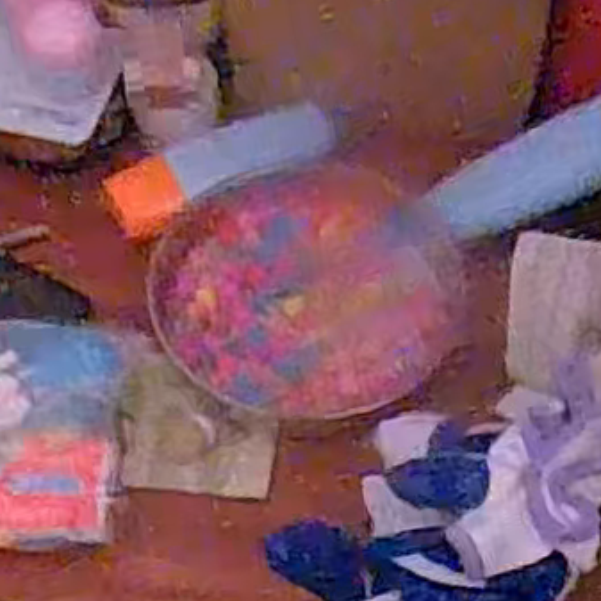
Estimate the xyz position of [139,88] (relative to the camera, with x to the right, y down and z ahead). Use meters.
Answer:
(-0.076, -0.099, 0.593)

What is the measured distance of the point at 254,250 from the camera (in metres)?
0.58

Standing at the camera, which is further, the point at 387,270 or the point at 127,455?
the point at 387,270

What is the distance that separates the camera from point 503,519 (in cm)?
42.2

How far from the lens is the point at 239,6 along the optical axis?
1.922ft

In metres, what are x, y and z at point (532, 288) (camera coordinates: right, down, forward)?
(0.099, -0.005, 0.530)

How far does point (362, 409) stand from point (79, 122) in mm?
195

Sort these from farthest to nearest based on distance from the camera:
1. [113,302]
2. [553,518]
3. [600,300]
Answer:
[113,302], [600,300], [553,518]

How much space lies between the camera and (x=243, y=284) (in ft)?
1.88

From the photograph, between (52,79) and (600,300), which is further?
(52,79)

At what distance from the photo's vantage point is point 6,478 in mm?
492

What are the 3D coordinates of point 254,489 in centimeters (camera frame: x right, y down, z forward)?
(-1.9, 7.9, 51.5)

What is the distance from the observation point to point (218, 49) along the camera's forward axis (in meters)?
0.59

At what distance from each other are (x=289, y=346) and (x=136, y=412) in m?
0.07

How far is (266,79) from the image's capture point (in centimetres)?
59.8

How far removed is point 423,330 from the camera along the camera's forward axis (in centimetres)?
55.3

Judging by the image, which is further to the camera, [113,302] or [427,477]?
[113,302]

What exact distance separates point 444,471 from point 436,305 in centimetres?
12.7

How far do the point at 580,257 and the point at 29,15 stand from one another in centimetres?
27.4

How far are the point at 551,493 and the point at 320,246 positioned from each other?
19.8cm

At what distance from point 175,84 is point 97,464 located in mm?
197

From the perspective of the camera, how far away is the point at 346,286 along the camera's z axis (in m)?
0.57

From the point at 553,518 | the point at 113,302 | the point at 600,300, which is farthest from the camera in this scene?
the point at 113,302
